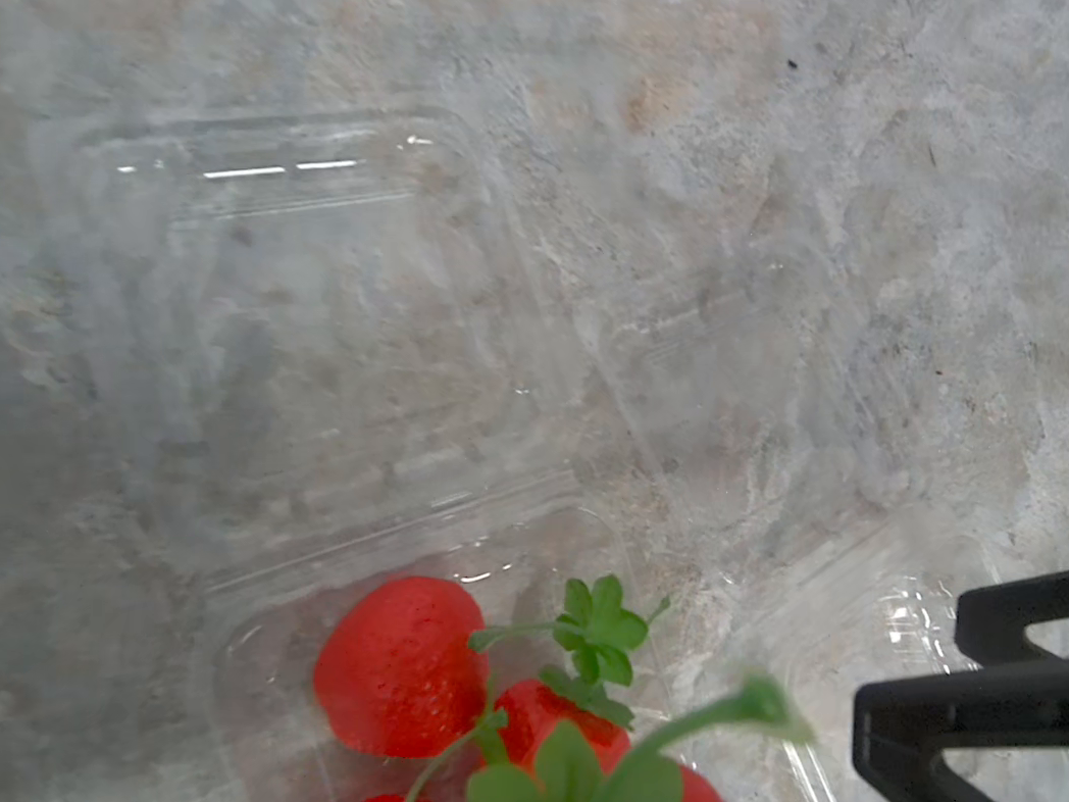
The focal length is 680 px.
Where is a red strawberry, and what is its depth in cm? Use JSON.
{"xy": [402, 675], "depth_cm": 15.1}
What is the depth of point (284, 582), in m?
0.17
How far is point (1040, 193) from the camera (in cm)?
33.2
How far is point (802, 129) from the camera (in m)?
0.27
